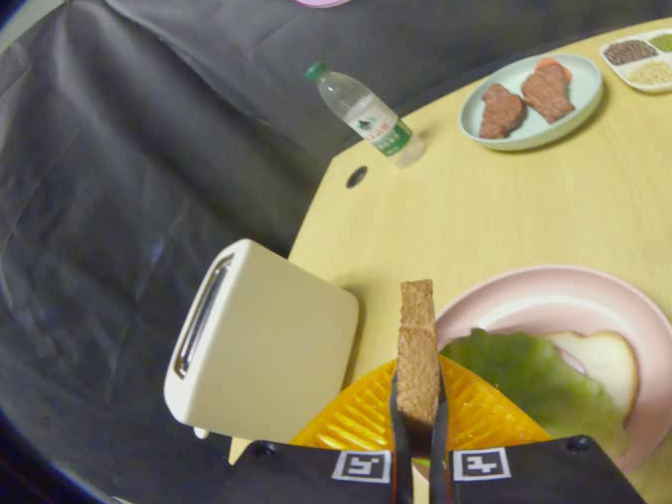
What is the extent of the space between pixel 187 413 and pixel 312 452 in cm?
22.6

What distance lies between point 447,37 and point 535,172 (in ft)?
1.476

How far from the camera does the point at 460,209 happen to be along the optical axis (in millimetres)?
350

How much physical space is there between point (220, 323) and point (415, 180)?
34.4cm

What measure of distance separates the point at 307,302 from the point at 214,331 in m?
0.107

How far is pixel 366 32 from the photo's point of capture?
0.539 m

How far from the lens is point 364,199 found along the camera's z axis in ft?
1.769

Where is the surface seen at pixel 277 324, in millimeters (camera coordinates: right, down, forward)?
(-58, 78, 305)

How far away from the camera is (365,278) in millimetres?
418

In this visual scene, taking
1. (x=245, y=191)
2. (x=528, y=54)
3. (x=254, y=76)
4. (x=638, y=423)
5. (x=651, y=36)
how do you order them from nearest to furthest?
(x=638, y=423), (x=651, y=36), (x=528, y=54), (x=254, y=76), (x=245, y=191)

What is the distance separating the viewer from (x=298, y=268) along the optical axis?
338 millimetres

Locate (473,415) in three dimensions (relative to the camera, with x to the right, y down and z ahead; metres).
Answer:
(0.041, 0.063, 0.088)

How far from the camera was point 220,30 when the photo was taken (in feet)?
1.918

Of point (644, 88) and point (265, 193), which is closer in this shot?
point (644, 88)

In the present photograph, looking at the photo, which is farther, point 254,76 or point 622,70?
point 254,76

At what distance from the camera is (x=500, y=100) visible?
0.364 metres

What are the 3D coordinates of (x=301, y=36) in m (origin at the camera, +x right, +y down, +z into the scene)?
(-0.117, -0.538, 0.580)

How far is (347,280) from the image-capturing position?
0.450 m

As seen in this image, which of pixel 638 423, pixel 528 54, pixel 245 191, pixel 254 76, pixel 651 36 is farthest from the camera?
pixel 245 191

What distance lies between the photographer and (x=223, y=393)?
0.826 feet

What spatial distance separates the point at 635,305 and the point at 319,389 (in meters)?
0.291

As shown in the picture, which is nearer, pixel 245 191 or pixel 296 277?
pixel 296 277

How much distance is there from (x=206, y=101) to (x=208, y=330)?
0.747 metres
